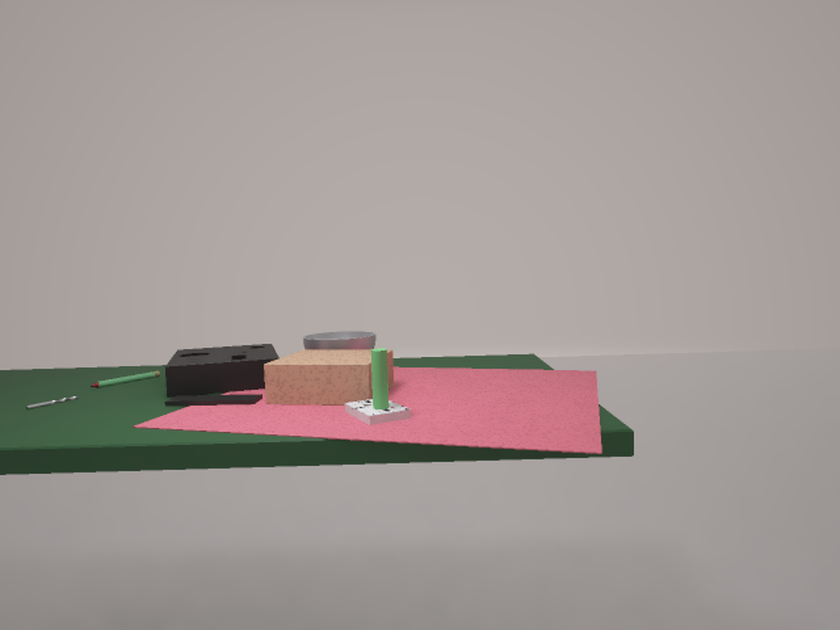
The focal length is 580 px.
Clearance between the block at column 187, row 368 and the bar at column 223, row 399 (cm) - 2.5 cm
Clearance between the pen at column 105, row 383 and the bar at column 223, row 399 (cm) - 19.9 cm
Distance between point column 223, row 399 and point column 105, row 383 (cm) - 28.1 cm
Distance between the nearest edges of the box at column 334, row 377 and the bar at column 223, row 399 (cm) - 1.6 cm
